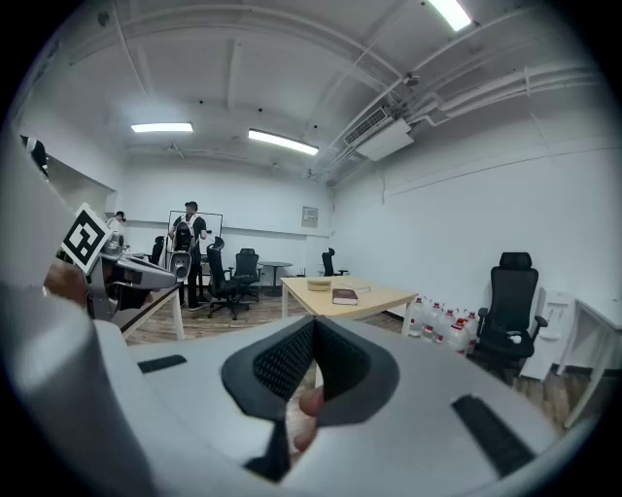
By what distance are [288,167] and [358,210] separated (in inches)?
74.76

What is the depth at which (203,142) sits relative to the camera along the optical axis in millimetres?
2363

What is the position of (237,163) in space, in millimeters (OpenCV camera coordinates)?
(-1887, -2011, 3056)

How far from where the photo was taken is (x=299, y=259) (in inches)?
149.81

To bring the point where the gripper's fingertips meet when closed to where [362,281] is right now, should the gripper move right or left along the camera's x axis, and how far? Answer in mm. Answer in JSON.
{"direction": "right", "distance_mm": 547}

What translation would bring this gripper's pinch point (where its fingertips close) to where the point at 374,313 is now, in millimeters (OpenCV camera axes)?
(398, 390, 776)

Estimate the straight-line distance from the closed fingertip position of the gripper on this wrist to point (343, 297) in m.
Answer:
0.87

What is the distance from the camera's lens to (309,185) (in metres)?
3.85

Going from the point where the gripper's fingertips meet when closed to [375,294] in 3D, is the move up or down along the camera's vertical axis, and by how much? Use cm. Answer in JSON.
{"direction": "down", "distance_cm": 34.3}

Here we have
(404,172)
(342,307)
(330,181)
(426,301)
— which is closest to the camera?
(342,307)

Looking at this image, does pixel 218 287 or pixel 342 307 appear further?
pixel 218 287

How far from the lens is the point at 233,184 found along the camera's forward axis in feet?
10.01

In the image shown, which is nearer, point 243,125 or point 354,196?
point 243,125

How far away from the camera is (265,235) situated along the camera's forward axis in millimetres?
3453

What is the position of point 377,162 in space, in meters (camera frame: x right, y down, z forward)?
(1.257, -1.690, 2.608)

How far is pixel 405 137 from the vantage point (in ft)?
5.54

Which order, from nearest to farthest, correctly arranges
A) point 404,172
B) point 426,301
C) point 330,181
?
point 426,301 < point 404,172 < point 330,181

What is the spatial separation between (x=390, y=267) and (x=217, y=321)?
9.123ft

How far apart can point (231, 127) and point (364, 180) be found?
9.681 ft

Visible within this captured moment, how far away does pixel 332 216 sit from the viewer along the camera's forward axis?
13.376 ft

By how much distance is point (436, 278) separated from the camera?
5.243 ft

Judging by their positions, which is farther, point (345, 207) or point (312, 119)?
point (345, 207)

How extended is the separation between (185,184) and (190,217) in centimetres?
162.2

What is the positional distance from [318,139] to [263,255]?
2885mm

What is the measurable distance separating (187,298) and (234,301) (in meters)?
0.99

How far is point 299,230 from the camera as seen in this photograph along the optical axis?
375.2 cm

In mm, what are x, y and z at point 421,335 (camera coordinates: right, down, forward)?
(1346, 1137, 1456)
